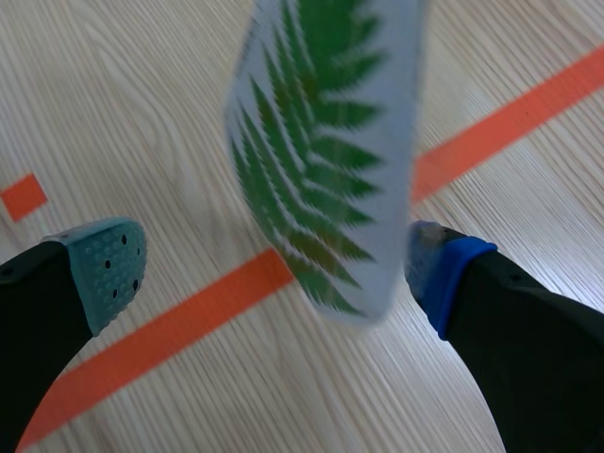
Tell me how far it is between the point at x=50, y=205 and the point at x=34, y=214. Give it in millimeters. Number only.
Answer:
9
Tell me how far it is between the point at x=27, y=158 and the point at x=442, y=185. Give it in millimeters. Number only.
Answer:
228
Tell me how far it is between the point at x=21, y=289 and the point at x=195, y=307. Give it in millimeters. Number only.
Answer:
108
